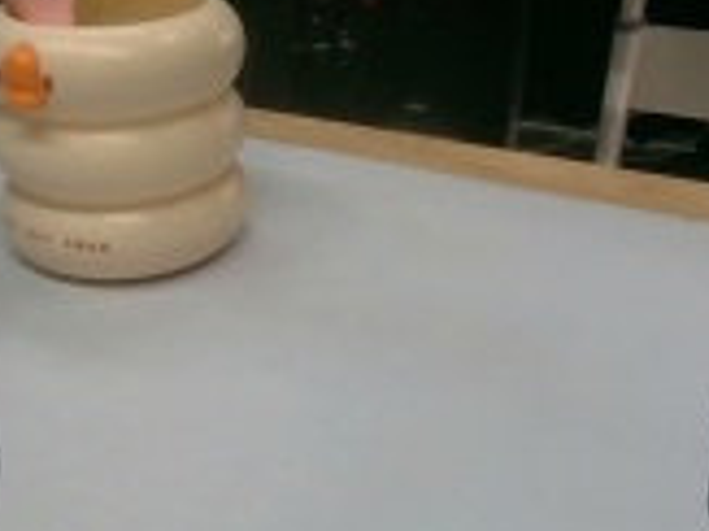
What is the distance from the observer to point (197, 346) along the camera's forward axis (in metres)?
0.33

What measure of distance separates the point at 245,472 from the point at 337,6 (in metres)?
1.80

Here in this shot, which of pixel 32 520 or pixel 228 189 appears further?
pixel 228 189

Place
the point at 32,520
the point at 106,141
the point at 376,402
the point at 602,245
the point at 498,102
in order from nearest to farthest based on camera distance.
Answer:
the point at 32,520 < the point at 376,402 < the point at 106,141 < the point at 602,245 < the point at 498,102

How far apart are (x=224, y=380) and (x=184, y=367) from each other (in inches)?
0.62

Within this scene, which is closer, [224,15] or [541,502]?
[541,502]

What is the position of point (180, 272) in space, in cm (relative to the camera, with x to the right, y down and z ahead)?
(-7.0, 0.3, 37.6)

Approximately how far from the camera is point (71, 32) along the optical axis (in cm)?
32.3

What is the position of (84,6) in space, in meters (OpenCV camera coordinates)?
(-0.111, -0.106, 0.384)

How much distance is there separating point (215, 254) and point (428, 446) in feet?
0.48

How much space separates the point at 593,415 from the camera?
30.0 cm

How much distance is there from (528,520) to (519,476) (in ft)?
0.06

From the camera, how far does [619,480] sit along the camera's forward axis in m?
0.27

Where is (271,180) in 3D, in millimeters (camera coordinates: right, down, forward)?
(-41, -41, 461)

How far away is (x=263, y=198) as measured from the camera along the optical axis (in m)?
0.44

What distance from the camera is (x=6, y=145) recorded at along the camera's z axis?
343 mm

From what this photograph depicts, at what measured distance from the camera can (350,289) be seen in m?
0.37

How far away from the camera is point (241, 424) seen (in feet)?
0.95

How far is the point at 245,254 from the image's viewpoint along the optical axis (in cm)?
39.1

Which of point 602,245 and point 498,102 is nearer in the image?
point 602,245

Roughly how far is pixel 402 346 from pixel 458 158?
242 mm

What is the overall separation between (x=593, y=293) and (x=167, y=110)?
0.17 metres

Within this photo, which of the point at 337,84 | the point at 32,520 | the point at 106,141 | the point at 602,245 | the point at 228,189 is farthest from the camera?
the point at 337,84
